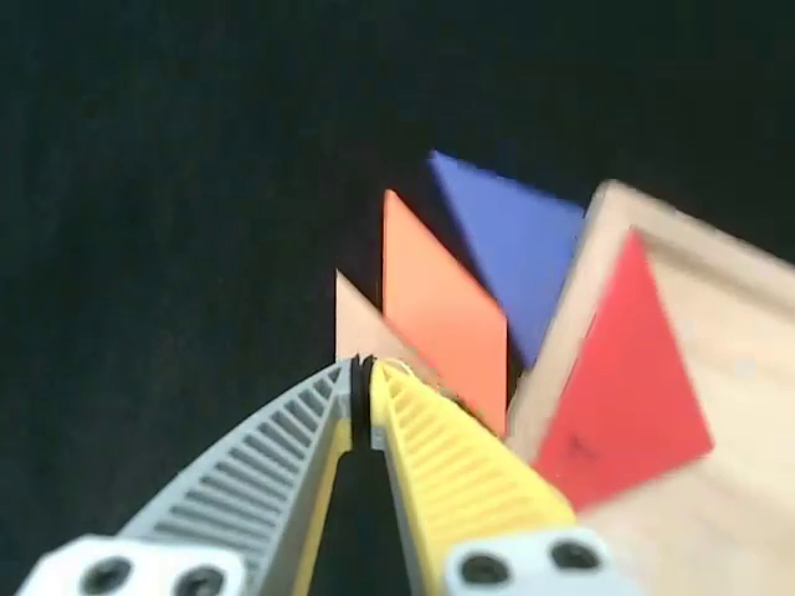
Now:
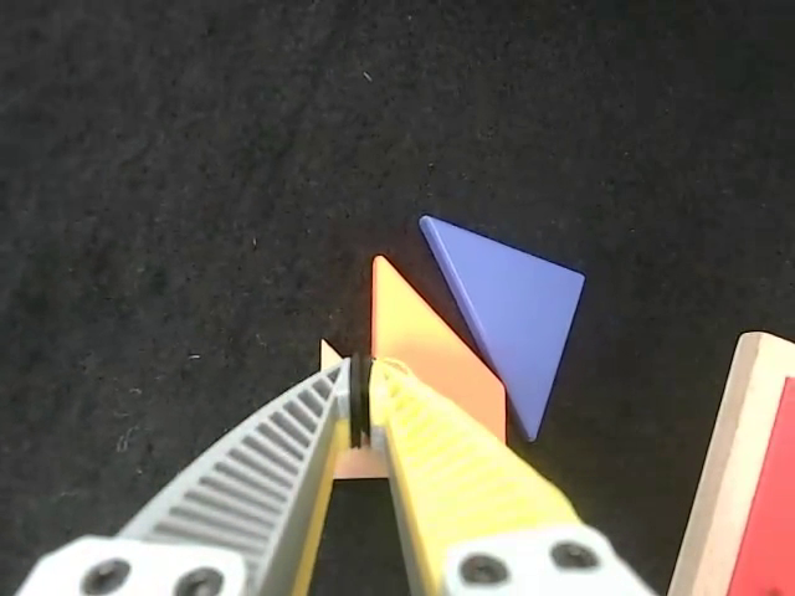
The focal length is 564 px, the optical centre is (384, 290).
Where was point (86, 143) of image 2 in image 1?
[115, 106]
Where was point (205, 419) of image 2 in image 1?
[232, 362]
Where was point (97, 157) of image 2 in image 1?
[126, 119]
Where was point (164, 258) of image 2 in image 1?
[191, 215]
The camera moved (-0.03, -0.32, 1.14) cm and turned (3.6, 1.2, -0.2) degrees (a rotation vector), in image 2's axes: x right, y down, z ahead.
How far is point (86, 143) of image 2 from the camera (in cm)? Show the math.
Match in image 1: (115, 106)
Lens distortion: small
With the camera's turn undone = (115, 106) rotated by (-3.6, -1.2, 0.2) degrees = (106, 142)
Parallax in x = 106 − 86 = 20 px
Pixels from centre = 106 − 384 = -278 px
Depth = (focal length × move right − pixels from centre × move ahead) ÷ parallax = (564 × (-0.03) − (-278) × 1.14) ÷ 20 = (-16.92 − (-316.92)) ÷ 20 = 300 ÷ 20 = 15.0 cm
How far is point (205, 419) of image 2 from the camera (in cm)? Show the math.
Match in image 1: (232, 362)
Lens distortion: small
With the camera's turn undone = (232, 362) rotated by (-3.6, -1.2, 0.2) degrees = (217, 398)
Parallax in y = 398 − 419 = -21 px
Pixels from centre = 398 − 290 = 108 px
Depth = (focal length × move down − pixels from centre × move ahead) ÷ parallax = (564 × (-0.32) − 108 × 1.14) ÷ (-21) = (-180.48 − 123.12) ÷ (-21) = -303.6 ÷ (-21) = 14.5 cm
